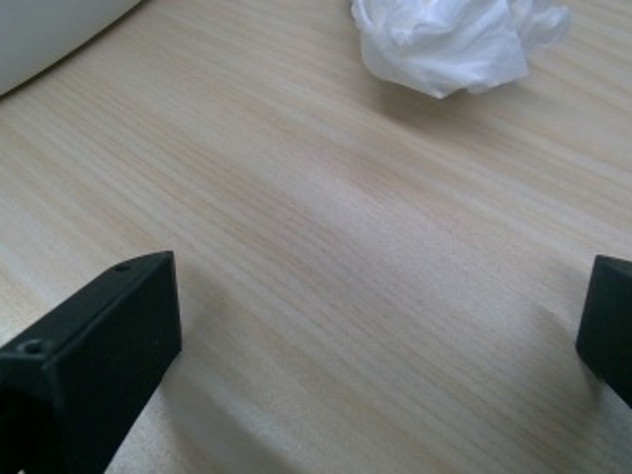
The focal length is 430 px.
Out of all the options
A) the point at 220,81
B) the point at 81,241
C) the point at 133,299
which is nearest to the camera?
the point at 133,299

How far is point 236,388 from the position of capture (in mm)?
94

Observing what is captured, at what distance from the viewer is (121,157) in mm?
125

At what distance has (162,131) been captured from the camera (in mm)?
129

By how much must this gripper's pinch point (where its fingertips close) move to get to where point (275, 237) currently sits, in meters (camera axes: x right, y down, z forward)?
(-0.024, -0.006, -0.001)

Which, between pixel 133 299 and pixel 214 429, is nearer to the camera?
pixel 133 299

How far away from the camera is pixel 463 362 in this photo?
0.310 ft

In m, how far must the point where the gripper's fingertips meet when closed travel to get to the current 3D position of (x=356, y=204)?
0.016

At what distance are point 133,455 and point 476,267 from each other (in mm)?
87

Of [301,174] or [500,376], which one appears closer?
[500,376]

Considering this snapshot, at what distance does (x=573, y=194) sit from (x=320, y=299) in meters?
0.075

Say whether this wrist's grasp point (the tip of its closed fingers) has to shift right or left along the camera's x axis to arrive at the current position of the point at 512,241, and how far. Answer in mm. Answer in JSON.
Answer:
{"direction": "right", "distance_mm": 36}

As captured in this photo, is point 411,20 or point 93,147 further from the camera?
point 93,147

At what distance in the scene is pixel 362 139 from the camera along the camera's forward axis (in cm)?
12.5

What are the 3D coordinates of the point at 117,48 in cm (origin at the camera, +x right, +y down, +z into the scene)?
(-6.7, -6.4, 14.7)

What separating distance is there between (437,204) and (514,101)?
4.7 cm

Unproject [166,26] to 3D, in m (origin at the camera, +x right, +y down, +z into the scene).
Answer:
(-0.052, -0.073, 0.151)

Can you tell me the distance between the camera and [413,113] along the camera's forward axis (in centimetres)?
12.9

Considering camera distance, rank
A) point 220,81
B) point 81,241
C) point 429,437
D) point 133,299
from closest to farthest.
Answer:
1. point 133,299
2. point 429,437
3. point 81,241
4. point 220,81

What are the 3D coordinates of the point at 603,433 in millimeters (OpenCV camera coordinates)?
(60, 41, 86)

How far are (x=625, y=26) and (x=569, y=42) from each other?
2.3 cm

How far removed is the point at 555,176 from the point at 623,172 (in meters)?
0.019

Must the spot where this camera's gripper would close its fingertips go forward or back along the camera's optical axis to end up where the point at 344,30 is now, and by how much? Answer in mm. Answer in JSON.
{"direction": "forward", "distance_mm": 35}

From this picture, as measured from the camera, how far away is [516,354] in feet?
0.311

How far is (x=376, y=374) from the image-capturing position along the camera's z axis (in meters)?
0.094

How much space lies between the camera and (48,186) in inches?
4.78
